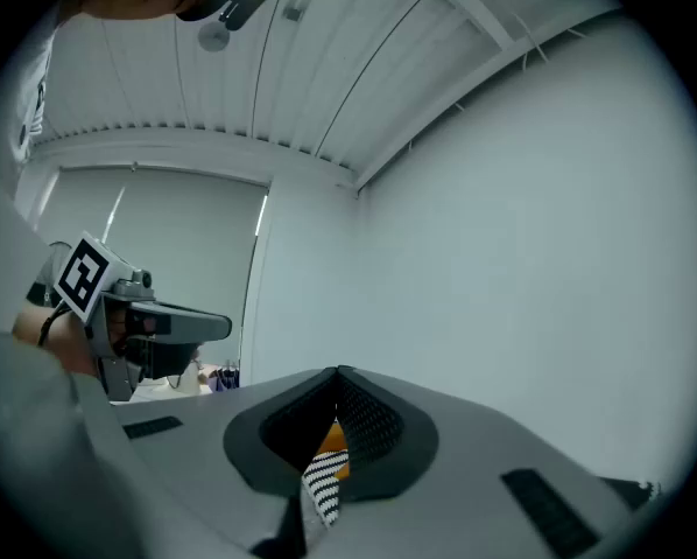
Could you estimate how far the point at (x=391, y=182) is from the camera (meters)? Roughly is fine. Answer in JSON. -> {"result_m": 1.7}
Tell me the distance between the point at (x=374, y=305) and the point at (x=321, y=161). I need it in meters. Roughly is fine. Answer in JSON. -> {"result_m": 1.8}
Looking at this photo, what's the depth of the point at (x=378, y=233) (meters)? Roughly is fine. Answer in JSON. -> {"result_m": 1.8}
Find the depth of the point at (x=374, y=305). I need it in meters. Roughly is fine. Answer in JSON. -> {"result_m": 1.6}
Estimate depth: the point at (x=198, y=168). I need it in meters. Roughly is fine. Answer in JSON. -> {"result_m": 1.4}
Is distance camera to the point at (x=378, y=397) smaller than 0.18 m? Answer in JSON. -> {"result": true}
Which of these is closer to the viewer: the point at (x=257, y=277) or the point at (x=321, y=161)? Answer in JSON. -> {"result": "point at (x=257, y=277)"}
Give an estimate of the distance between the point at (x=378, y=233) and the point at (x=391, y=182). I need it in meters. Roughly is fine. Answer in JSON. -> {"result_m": 0.6}
